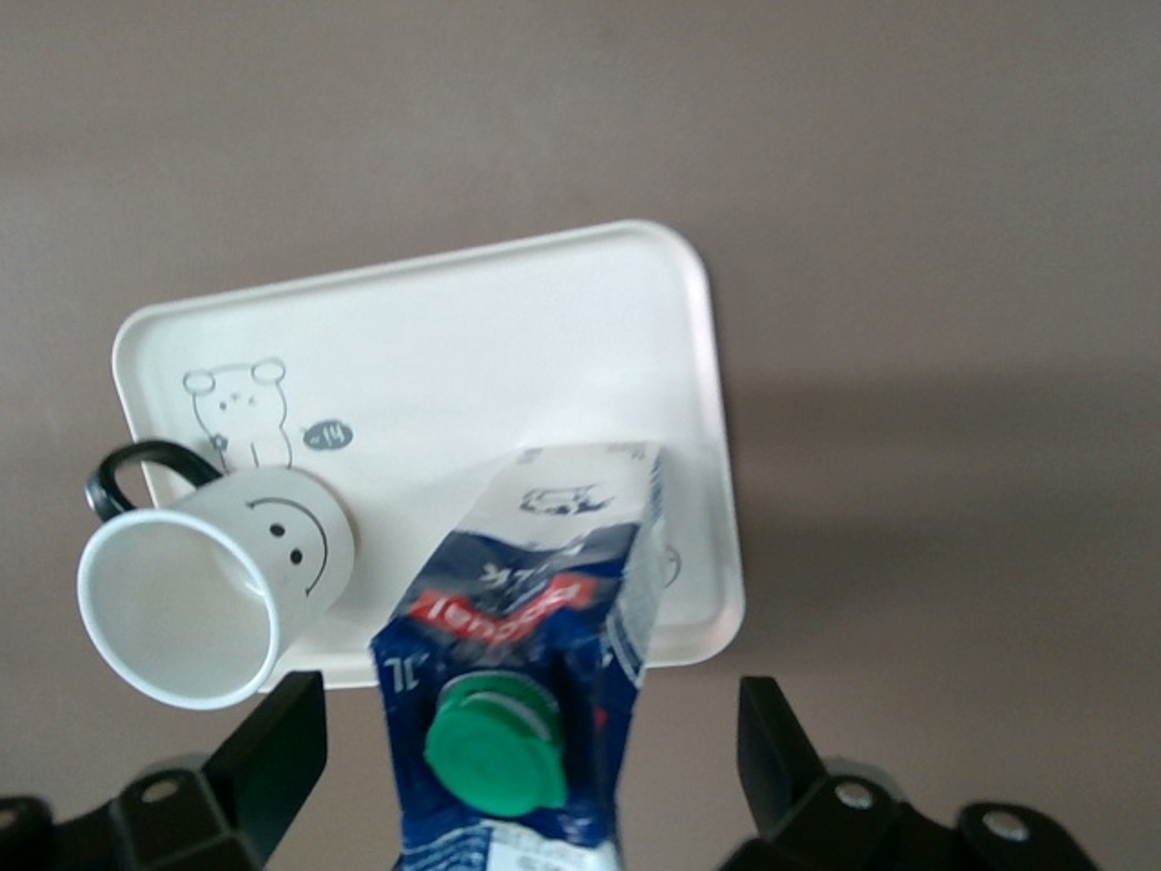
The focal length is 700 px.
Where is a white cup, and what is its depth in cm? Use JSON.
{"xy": [200, 588], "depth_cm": 35.4}
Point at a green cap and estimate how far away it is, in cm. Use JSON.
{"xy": [494, 748], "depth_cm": 16.0}
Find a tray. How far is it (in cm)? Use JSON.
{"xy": [392, 380], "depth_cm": 35.6}
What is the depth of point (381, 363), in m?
0.354
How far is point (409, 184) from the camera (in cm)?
33.2
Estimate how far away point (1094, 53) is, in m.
0.282
